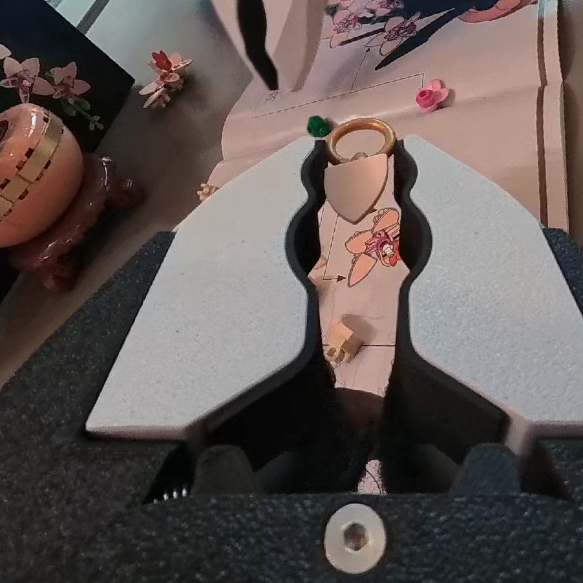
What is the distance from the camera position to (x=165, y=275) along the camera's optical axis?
90mm

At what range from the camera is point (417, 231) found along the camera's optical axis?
9.5cm

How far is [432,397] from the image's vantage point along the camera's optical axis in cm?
7.3

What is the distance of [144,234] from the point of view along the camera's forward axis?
0.965ft

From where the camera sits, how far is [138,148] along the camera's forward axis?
0.350m

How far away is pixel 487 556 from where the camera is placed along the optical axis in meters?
0.053

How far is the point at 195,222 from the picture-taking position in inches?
3.92

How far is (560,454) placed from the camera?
0.204 feet

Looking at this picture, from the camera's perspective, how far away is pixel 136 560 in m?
0.057

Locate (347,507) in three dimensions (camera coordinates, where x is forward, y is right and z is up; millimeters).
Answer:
(58, 6, -20)

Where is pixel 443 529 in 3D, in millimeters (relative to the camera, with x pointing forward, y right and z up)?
(55, 15, -22)
